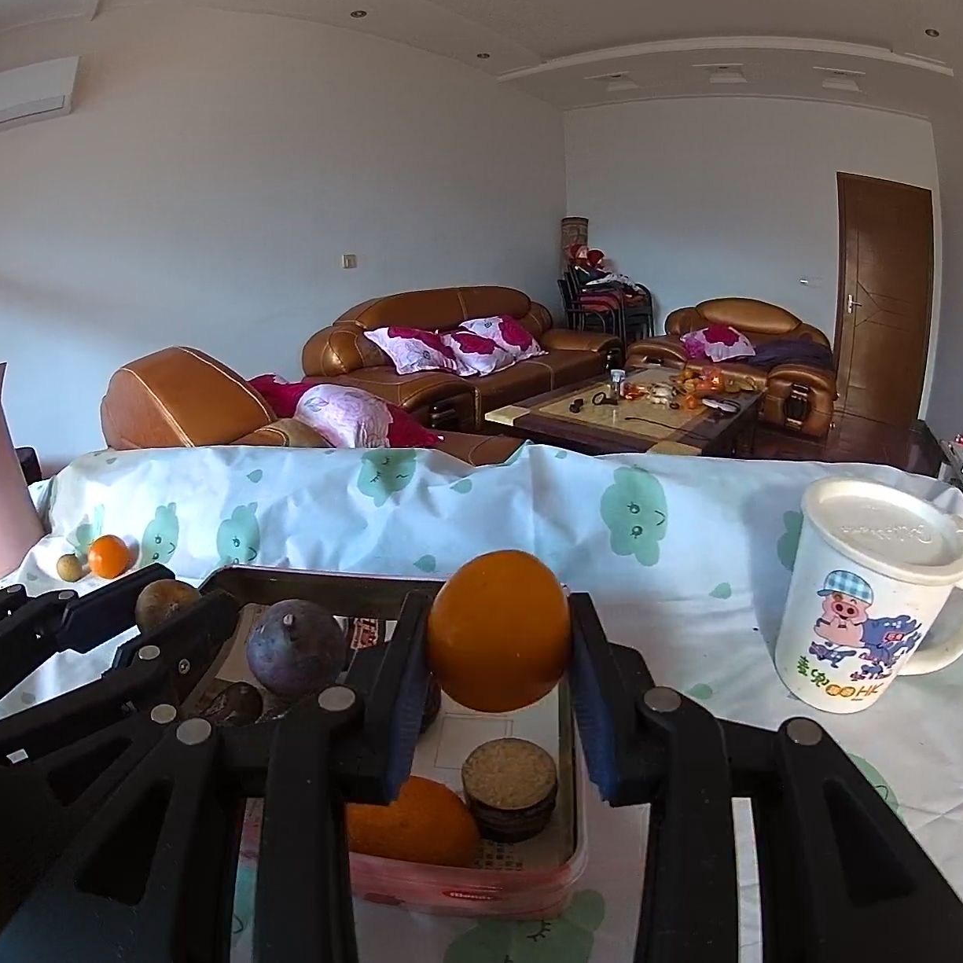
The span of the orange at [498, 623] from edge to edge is 3 cm.
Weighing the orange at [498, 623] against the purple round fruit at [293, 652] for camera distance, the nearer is the orange.
